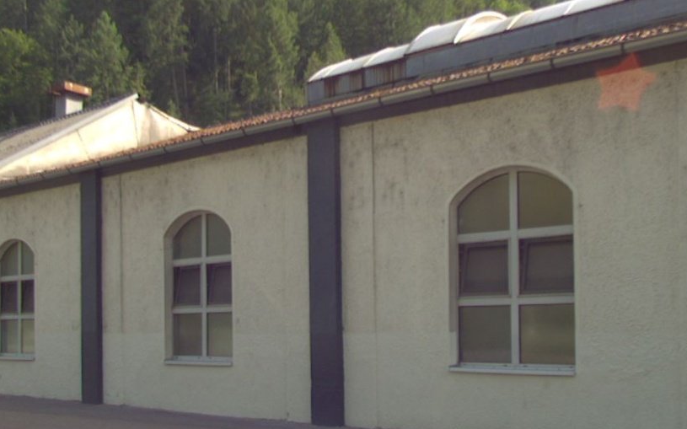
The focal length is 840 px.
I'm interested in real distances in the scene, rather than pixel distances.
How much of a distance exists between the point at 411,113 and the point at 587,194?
7.64 feet

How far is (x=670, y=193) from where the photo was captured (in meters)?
8.40

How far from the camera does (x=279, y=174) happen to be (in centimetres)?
1137

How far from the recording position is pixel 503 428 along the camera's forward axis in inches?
360

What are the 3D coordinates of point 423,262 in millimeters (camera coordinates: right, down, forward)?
(917, 556, 9917)

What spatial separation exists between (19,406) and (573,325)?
335 inches

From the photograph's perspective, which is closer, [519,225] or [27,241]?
[519,225]

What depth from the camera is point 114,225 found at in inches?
527

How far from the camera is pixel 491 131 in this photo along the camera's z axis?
9586 mm

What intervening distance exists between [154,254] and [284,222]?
2.63 metres

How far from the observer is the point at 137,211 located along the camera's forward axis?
1307 cm

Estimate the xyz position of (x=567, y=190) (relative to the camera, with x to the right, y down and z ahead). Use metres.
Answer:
(2.33, -0.23, 9.13)

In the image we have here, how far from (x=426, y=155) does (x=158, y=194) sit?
15.5ft

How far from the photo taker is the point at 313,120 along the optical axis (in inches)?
430

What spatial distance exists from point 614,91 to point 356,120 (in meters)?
3.17

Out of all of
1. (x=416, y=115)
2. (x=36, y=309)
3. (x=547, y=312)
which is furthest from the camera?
(x=36, y=309)

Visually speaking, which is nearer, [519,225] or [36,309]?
[519,225]

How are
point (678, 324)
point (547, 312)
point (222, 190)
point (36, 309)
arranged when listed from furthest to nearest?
point (36, 309)
point (222, 190)
point (547, 312)
point (678, 324)

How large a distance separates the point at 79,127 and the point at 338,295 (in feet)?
38.0

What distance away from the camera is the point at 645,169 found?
858cm

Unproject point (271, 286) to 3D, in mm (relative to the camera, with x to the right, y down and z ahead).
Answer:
(-977, 952, 11243)

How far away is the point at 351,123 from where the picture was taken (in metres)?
10.7

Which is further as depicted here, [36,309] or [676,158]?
[36,309]
